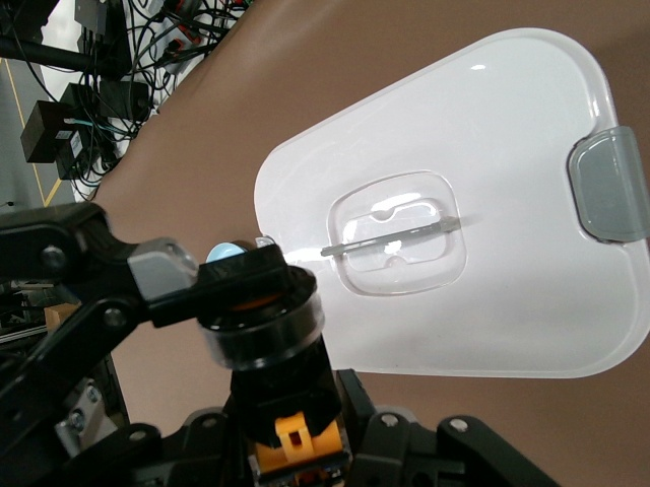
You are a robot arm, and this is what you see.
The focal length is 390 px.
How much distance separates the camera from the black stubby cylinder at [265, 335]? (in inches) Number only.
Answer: 4.3
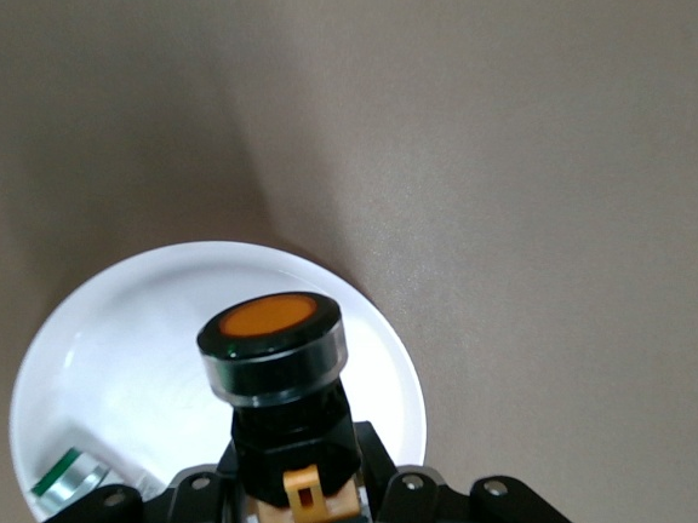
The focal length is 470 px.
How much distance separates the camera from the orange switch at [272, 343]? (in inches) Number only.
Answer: 4.4
